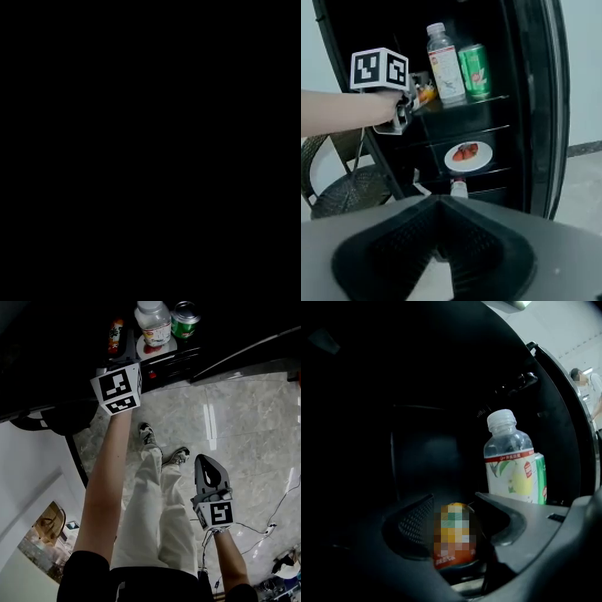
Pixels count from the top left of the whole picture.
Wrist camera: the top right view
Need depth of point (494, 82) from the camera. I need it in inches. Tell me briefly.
Point (494, 82) has a depth from the camera of 13.9 inches.
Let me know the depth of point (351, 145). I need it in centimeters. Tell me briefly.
Point (351, 145) sits 79.2 centimeters from the camera.
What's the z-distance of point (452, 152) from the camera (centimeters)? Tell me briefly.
The camera is separated from point (452, 152) by 55.4 centimeters.
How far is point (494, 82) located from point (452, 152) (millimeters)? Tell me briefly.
The distance from point (494, 82) to point (452, 152) is 273 millimeters.
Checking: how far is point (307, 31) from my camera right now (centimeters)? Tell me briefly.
Point (307, 31) sits 60.7 centimeters from the camera.
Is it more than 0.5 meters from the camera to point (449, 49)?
Nope
